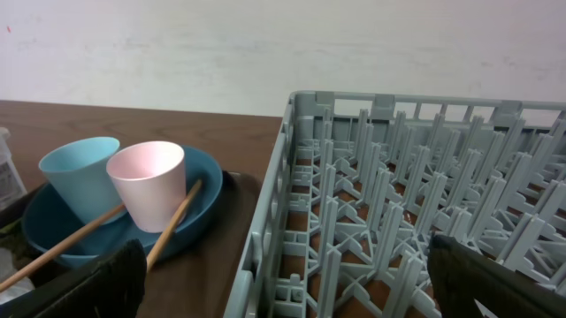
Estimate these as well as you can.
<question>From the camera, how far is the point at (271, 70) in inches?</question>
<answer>Depth: 22.8 inches.</answer>
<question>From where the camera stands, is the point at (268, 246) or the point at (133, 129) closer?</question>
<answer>The point at (268, 246) is in front.</answer>
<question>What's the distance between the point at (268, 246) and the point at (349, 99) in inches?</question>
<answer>They're about 12.4 inches apart.</answer>
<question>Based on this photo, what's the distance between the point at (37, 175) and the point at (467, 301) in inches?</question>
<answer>Close to 21.6 inches.</answer>
